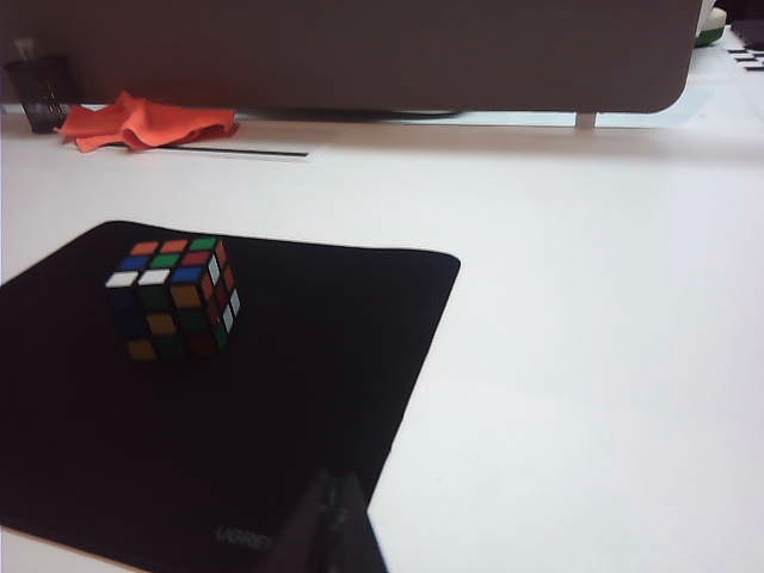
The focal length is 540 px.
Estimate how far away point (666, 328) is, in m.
0.343
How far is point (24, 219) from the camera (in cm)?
56.8
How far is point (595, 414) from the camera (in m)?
0.288
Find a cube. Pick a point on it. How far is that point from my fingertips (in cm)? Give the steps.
Where the fingertips would meet: pixel (338, 496), depth ≈ 9.6 cm
Cube: pixel (171, 291), depth ≈ 32.0 cm
Forward = object depth − fingertip depth = 32.0 − 9.6 = 22.4 cm
Right of the fingertips ≈ -11.9 cm
Down from the fingertips ≈ -3.3 cm
Distance = √(forward² + right² + down²) = √(22.4² + (-11.9)² + (-3.3)²) = 25.6 cm
